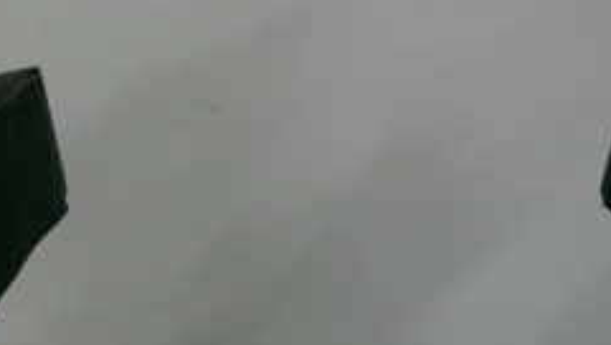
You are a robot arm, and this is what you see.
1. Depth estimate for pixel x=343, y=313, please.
Around 15.8cm.
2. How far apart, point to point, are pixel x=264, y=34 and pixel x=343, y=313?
Roughly 10.2cm.
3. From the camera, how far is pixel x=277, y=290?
That's 16.0cm.
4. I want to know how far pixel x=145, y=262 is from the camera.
Estimated at 16.3cm.
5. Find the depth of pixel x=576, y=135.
Estimated at 18.2cm.
